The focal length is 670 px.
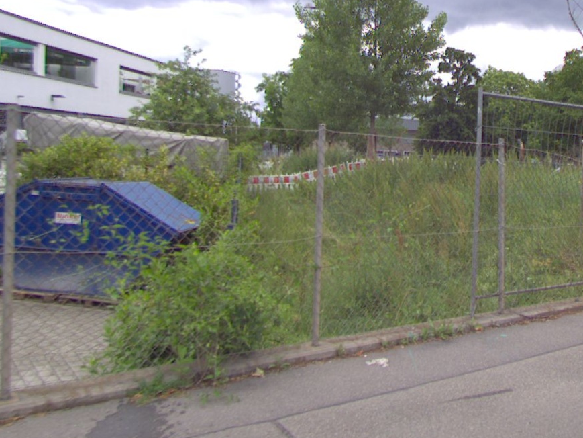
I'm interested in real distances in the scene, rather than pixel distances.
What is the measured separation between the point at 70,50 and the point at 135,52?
6.41m

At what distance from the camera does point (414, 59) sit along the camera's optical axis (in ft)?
83.4

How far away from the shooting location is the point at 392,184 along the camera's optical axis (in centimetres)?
1600

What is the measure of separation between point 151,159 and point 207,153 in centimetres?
155

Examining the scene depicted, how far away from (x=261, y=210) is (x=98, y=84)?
21.5m

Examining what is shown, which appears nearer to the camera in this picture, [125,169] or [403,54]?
[125,169]

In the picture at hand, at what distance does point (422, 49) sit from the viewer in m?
25.1

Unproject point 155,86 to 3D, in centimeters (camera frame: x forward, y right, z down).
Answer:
(2496, -478, -463)

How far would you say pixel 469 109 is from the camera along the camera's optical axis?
203ft

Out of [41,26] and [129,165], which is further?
[41,26]

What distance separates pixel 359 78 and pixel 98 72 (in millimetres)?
17527

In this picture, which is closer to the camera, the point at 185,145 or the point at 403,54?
the point at 185,145

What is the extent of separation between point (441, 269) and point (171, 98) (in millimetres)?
15619

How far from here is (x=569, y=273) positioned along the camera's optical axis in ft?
31.0

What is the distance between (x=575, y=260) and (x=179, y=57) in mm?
18642

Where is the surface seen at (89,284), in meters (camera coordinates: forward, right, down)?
(13.16, -3.63, 1.13)

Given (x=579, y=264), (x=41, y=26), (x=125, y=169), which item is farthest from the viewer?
(x=41, y=26)

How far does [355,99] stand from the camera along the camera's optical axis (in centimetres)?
2486

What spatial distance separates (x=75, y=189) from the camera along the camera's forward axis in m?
13.1

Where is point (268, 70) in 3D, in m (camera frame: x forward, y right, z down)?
(71.93, -2.26, -15.28)

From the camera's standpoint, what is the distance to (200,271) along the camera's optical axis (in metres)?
5.29

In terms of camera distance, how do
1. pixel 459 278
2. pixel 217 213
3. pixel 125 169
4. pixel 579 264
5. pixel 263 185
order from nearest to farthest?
1. pixel 579 264
2. pixel 459 278
3. pixel 217 213
4. pixel 125 169
5. pixel 263 185

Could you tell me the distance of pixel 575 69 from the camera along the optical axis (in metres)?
55.5
